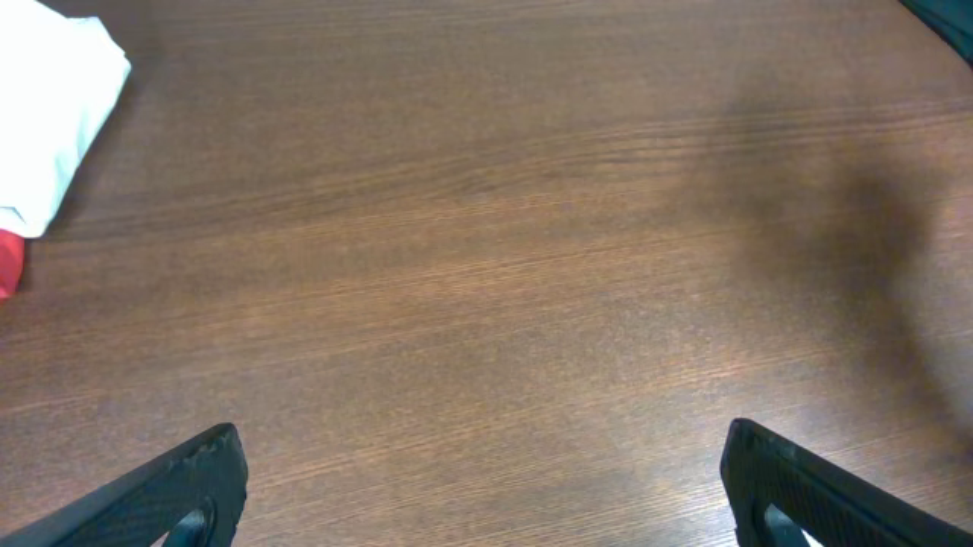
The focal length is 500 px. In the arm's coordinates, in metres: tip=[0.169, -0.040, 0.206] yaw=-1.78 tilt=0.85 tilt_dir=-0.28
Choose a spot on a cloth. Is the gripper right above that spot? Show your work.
Cloth: pixel (66, 67)
Where the gripper would land: (453, 469)
Offset right in the picture ~ -0.272 m
Offset up in the picture ~ 0.247 m
Picture right, in the arm's axes = (cos(yaw), sin(yaw)) = (cos(-1.78), sin(-1.78)) = (-0.208, -0.978)
Picture up, in the arm's axes = (-sin(yaw), cos(yaw)) = (0.978, -0.208)
Move = offset right * picture right + offset up * picture up = -0.272 * (-0.208, -0.978) + 0.247 * (0.978, -0.208) = (0.298, 0.215) m
Target = tip + move = (0.169, -0.040) + (0.298, 0.215) = (0.467, 0.175) m
Length of the move = sqrt(0.298**2 + 0.215**2) = 0.367 m
Lined up (within 0.02 m)? 0.367 >= 0.02, so no
